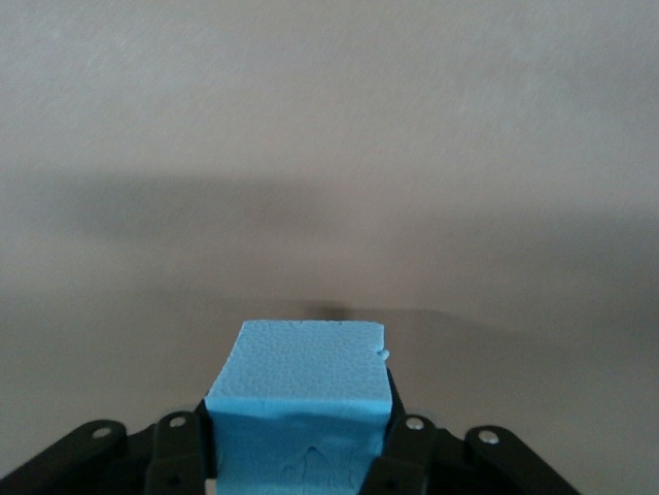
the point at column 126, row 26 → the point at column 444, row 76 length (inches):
5.5
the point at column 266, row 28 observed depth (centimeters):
16.9
